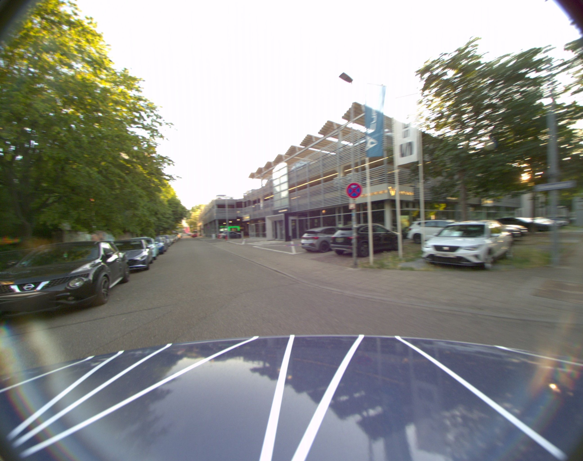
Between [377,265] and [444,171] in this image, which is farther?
[444,171]

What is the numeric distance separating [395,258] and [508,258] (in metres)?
3.75

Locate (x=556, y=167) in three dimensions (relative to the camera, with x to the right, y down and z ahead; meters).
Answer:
(8.99, -2.23, 6.97)

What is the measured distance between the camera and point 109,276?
5590 millimetres

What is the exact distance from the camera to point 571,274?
599 cm

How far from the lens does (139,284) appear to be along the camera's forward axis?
724 cm

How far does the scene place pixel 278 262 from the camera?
10926 mm

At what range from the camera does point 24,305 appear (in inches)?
146

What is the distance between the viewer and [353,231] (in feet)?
33.0

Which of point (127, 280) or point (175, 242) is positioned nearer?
point (127, 280)

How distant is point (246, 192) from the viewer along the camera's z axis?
120 feet

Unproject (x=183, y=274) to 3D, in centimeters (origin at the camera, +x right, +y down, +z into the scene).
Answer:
(-460, 175, 860)

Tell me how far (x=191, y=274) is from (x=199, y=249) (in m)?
13.5

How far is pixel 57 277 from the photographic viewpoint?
167 inches

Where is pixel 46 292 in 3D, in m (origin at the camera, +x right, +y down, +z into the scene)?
(-4.78, 1.16, 3.97)

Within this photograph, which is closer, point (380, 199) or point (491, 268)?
point (491, 268)

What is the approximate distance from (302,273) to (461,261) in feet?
16.6

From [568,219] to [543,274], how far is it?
4898cm

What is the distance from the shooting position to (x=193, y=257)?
578 inches

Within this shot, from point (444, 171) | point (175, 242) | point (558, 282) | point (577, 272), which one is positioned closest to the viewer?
point (558, 282)

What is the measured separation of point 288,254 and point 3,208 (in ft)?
46.3

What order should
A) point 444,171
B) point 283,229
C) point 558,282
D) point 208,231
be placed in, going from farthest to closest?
point 208,231 > point 283,229 > point 444,171 > point 558,282

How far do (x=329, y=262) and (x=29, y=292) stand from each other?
8902 mm
